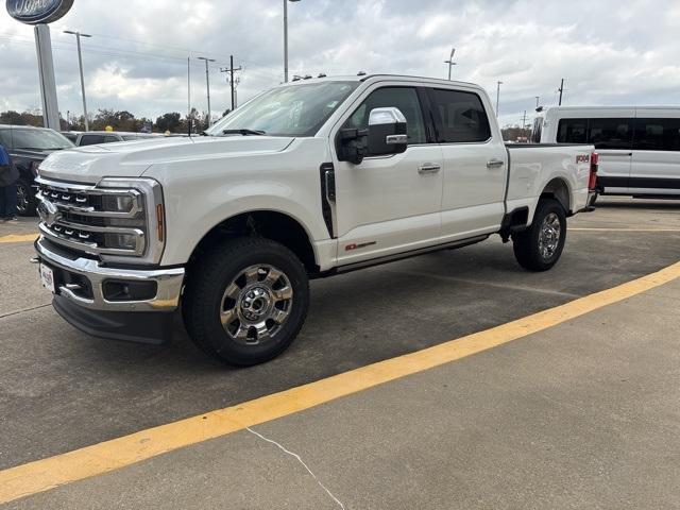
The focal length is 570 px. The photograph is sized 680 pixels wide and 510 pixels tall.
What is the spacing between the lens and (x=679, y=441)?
290 cm

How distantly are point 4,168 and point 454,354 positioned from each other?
28.0 feet

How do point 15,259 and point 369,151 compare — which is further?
point 15,259

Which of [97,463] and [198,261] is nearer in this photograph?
[97,463]

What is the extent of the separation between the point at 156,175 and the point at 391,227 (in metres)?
1.98

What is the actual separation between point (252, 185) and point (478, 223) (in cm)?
264

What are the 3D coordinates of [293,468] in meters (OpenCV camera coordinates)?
(-0.22, 1.00, 2.68)

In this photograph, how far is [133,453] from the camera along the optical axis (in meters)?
2.80

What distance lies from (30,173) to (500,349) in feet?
31.4

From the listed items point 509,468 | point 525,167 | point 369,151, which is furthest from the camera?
point 525,167

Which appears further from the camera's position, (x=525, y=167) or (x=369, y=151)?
(x=525, y=167)

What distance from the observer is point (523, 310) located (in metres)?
5.05

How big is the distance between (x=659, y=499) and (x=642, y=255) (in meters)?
5.82

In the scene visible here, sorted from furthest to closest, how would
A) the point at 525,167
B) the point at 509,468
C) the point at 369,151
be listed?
the point at 525,167 → the point at 369,151 → the point at 509,468

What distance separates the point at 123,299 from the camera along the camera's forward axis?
10.8 ft

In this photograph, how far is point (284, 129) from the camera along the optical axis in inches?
170

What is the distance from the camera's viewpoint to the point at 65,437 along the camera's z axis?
2951 mm

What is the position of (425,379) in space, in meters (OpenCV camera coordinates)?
(0.54, 0.79, 3.60)

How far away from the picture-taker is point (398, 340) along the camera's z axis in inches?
170

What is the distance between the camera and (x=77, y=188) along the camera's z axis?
132 inches

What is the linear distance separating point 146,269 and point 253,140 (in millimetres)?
1138

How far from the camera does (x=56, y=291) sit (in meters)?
3.64

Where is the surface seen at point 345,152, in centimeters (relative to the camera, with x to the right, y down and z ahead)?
(4, -73, 405)
